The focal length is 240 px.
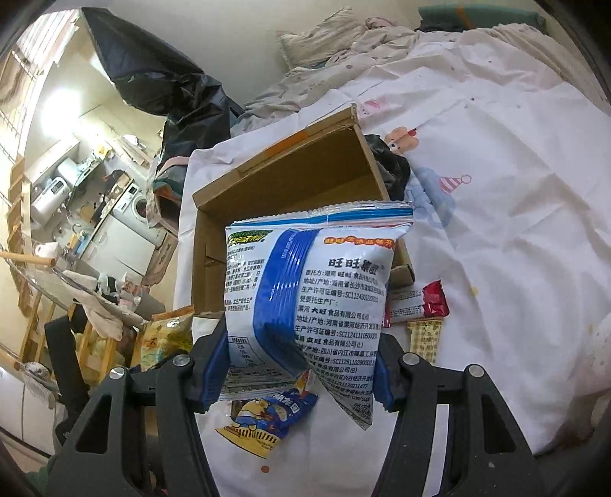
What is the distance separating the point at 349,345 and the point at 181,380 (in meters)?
0.061

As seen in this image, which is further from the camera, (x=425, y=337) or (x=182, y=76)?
(x=182, y=76)

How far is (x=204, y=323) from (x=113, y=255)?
2.420 metres

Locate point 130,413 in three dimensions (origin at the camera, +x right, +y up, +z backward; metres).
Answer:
(-0.053, -0.051, -0.048)

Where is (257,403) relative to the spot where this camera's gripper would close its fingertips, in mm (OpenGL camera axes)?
(-44, -128, -92)

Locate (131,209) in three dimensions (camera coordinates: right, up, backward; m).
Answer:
(-2.035, 0.555, -2.360)

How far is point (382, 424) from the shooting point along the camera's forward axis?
0.575 ft

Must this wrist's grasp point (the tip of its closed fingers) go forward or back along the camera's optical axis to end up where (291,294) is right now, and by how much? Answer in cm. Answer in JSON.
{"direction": "back", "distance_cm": 4.4}

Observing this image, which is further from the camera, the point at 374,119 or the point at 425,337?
the point at 374,119

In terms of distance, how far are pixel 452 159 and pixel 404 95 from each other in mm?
274

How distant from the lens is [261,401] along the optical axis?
224 mm

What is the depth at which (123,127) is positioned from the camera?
2358 millimetres

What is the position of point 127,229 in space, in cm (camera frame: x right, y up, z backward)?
(-200.3, 29.3, -227.3)

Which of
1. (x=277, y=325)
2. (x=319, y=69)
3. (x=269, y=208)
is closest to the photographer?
(x=277, y=325)

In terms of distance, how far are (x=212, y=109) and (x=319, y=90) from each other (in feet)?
1.368

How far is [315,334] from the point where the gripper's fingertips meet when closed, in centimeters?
5.0

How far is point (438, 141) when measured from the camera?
31.4 centimetres

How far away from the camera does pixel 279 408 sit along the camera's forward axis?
0.224m

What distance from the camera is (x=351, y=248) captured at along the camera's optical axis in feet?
0.285

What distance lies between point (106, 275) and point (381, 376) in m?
2.653

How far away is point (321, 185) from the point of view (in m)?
0.347

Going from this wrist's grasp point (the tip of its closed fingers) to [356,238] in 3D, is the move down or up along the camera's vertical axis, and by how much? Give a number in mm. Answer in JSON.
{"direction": "up", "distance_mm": 43}

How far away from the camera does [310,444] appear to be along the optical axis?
0.196 m

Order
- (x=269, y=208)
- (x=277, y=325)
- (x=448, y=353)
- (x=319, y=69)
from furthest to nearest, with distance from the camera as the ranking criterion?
(x=319, y=69)
(x=269, y=208)
(x=448, y=353)
(x=277, y=325)

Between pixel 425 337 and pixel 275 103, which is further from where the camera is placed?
pixel 275 103

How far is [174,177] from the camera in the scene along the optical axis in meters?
0.613

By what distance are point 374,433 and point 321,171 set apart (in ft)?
1.082
